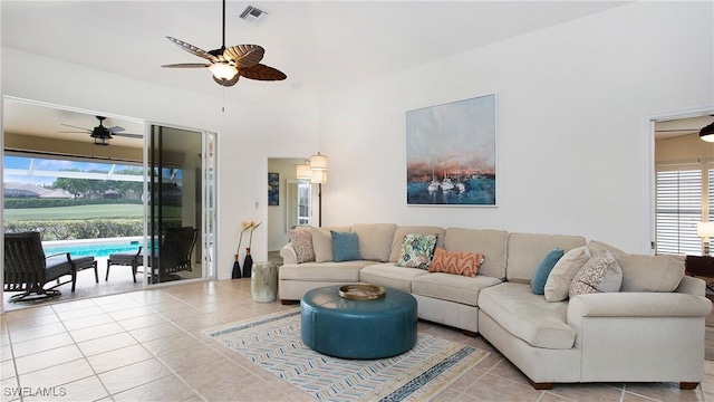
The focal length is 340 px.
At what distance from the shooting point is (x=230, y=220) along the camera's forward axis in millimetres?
5828

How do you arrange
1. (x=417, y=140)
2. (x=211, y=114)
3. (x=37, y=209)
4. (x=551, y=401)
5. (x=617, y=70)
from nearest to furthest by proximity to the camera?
(x=551, y=401) < (x=617, y=70) < (x=417, y=140) < (x=211, y=114) < (x=37, y=209)

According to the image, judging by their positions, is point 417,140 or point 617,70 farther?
point 417,140

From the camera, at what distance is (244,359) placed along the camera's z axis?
2.72 m

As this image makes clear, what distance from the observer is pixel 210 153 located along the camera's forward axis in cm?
574

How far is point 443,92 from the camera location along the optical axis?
180 inches

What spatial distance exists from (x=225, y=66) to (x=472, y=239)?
310 cm

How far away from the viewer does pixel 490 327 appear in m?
2.91

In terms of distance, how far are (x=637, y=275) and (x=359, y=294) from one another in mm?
2140

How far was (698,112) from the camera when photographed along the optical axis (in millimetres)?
2949

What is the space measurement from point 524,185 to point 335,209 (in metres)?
3.07

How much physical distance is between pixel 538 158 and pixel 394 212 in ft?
6.78

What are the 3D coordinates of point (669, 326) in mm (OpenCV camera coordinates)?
(2079, 834, 2252)

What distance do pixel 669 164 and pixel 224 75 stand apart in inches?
275

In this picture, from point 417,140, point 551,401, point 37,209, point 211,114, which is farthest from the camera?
point 37,209

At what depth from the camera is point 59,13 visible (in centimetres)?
331

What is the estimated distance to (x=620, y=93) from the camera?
10.9 ft

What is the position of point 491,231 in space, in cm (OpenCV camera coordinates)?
(154, 35, 388)

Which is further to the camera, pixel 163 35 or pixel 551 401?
pixel 163 35

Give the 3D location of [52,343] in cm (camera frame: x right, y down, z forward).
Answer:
(-270, 126, 301)

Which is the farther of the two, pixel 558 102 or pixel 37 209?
pixel 37 209

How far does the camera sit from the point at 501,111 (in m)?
4.06

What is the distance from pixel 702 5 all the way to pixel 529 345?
10.8ft
